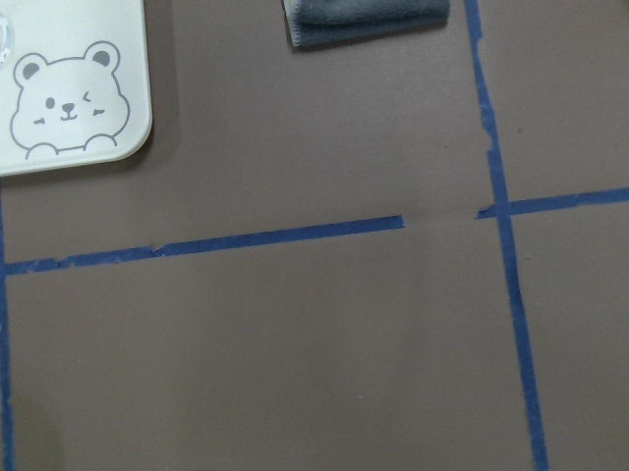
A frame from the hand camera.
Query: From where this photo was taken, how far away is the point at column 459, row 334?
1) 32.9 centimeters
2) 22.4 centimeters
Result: 1)
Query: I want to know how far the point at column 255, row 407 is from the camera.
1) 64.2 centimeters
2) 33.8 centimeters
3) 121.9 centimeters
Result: 2)
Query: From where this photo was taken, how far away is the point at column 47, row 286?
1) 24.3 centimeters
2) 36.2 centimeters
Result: 2)
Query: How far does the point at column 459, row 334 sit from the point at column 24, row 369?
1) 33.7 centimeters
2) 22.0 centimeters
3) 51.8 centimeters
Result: 1)
